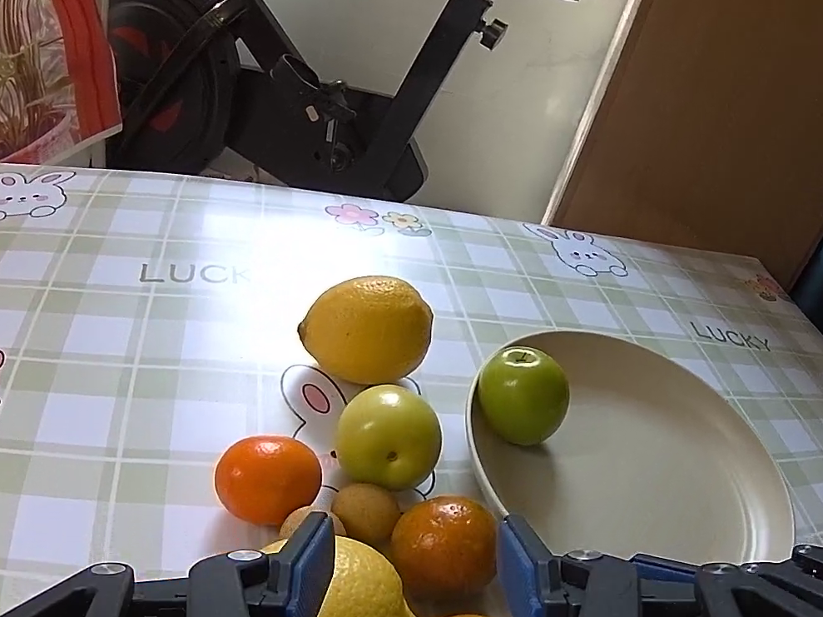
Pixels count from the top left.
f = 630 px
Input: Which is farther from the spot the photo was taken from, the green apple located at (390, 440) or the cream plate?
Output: The cream plate.
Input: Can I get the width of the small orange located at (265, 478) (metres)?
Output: 0.042 meters.
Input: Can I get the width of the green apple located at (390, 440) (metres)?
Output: 0.044 meters.
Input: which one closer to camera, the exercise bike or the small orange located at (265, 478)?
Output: The small orange.
